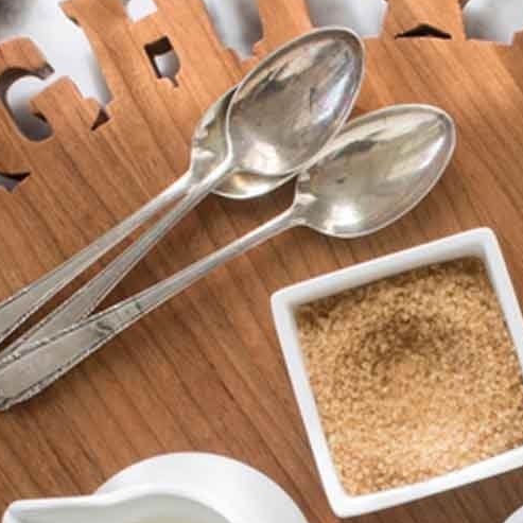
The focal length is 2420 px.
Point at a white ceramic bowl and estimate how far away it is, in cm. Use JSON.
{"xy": [380, 271], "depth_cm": 76.5}
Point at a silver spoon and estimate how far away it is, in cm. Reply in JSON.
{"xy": [321, 204], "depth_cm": 78.1}
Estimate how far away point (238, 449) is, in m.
0.786
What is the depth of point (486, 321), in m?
0.769
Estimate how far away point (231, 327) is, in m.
0.788
